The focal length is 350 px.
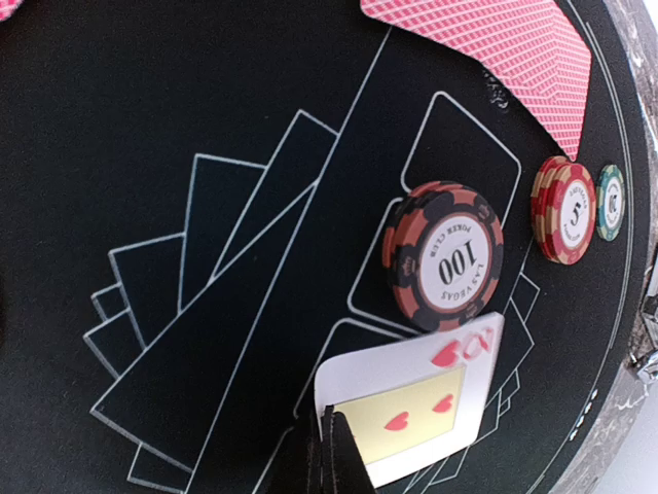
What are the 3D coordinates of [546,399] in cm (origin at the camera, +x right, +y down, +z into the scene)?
(12.0, 8.0, 14.8)

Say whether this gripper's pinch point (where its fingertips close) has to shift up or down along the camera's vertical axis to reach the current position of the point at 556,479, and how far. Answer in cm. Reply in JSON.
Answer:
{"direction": "down", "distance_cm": 13.1}

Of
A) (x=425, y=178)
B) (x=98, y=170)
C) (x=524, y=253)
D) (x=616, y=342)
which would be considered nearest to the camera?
(x=98, y=170)

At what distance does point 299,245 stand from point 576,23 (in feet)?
0.568

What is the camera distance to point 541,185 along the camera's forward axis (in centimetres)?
11.0

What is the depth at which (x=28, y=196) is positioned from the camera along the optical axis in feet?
0.192

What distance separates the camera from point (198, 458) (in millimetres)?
83

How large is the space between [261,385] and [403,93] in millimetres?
86

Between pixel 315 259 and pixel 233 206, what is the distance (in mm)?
24

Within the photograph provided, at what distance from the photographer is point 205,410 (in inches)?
3.22

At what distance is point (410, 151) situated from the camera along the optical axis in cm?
9.1

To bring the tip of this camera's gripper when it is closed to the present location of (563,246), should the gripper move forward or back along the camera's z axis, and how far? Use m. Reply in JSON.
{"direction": "forward", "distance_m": 0.018}

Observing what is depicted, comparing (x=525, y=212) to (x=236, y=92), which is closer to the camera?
(x=236, y=92)

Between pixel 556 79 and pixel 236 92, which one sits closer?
pixel 236 92

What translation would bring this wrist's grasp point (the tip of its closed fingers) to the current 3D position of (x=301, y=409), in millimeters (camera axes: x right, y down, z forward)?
(-5, -7, -1)

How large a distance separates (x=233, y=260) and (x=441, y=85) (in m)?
0.076

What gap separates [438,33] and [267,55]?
5.0 centimetres

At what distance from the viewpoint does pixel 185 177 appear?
0.072 metres

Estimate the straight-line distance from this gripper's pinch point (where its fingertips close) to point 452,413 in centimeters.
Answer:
5.5

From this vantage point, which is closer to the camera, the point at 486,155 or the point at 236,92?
the point at 236,92

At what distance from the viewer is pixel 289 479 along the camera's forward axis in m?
0.061

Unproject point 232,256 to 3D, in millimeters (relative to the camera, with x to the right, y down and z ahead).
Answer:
(-20, 2, 78)

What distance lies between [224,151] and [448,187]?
5.7 cm

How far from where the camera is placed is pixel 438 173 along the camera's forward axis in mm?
96

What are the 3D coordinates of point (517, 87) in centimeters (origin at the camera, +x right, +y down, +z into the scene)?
(6.7, -5.4, 9.8)

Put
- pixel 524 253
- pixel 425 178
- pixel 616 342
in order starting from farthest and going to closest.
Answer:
pixel 616 342, pixel 524 253, pixel 425 178

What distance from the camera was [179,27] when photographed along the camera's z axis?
6.4cm
